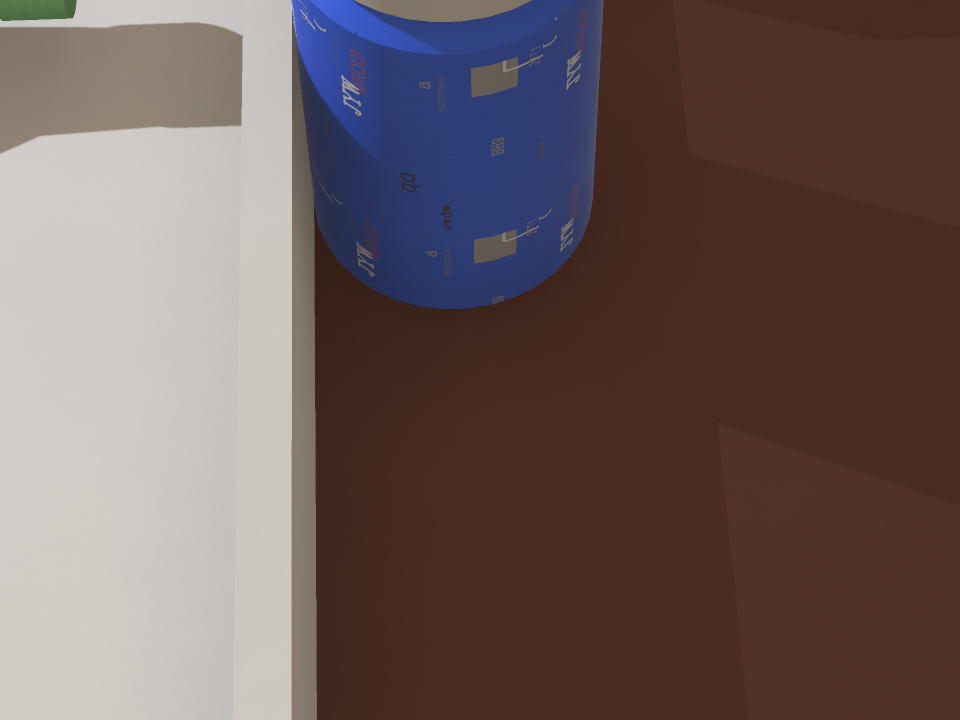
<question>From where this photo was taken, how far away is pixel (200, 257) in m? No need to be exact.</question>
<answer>I'd say 0.59 m.</answer>
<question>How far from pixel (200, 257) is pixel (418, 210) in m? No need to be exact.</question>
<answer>It comes to 0.07 m.</answer>
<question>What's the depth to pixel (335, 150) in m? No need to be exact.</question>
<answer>About 0.55 m from the camera.</answer>
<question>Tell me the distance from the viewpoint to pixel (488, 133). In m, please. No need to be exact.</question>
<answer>0.52 m or so.</answer>
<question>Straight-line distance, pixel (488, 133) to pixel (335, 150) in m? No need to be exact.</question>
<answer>Just about 0.04 m.</answer>
